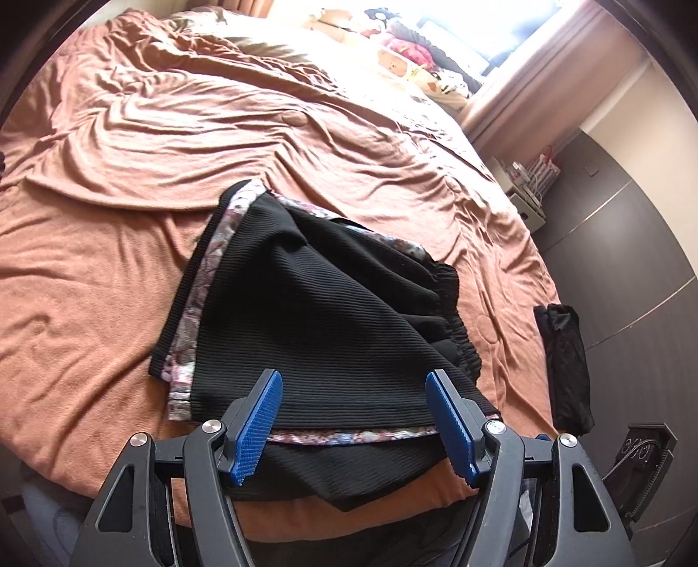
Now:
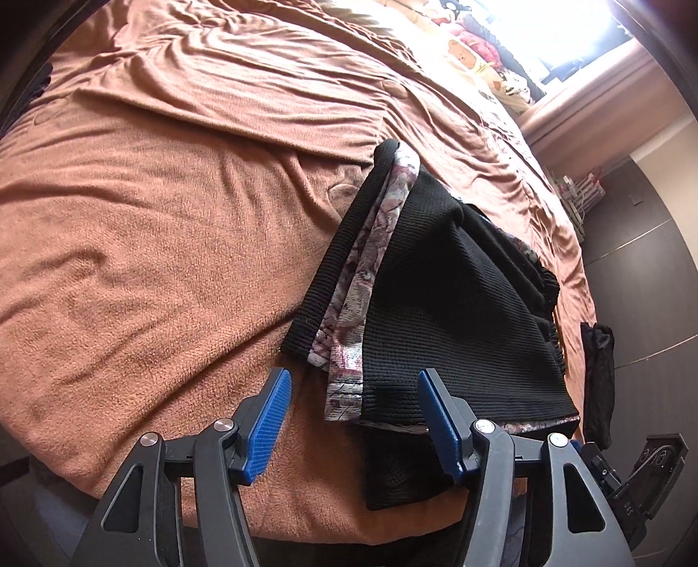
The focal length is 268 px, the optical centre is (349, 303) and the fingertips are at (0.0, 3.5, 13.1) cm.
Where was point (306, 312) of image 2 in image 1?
[160, 343]
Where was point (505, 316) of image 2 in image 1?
[356, 323]
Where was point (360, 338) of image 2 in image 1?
[191, 358]
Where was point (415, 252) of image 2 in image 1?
[241, 281]
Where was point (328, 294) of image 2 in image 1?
[174, 328]
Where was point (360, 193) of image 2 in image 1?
[200, 242]
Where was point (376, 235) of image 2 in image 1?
[198, 277]
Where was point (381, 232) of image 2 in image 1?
[202, 273]
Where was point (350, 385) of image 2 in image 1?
[180, 393]
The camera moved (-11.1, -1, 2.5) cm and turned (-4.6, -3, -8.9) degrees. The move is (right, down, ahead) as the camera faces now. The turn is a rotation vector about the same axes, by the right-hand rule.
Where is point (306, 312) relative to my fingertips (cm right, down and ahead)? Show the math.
Same point in image 1: (160, 343)
Lens distortion: too large to triangulate
Estimated depth ≈ 14.7 cm
Right of the camera = (x − centre x) × depth / focal length = (306 − 349) × 14.7 / 268 = -2.4 cm
Down from the camera = (y − centre y) × depth / focal length = (312 − 303) × 14.7 / 268 = 0.5 cm
Offset = (right, down, depth) − fingertips = (-2.4, 0.5, 14.7) − (0.0, 3.5, 13.1) = (-2.4, -3.0, 1.6) cm
Between the fingers? no
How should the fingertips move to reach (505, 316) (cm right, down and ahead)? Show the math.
Same point in image 1: (356, 323)
Lens distortion: too large to triangulate
Estimated depth ≈ 19.2 cm
Right of the camera ≈ 12.7 cm
Down from the camera ≈ 1.1 cm
Offset = (right, down, depth) − fingertips = (12.7, 1.1, 19.2) − (0.0, 3.5, 13.1) = (12.7, -2.4, 6.1) cm
Between the fingers? no
